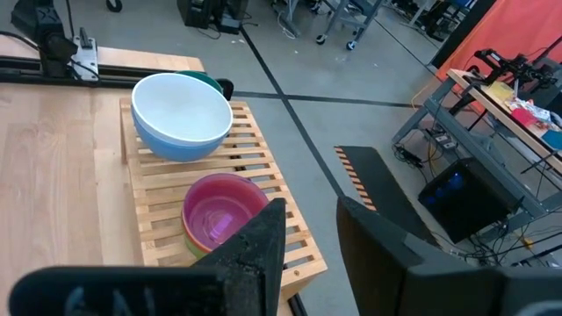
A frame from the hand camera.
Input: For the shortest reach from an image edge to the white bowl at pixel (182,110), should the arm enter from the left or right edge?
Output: left
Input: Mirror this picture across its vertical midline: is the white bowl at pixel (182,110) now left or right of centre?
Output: right
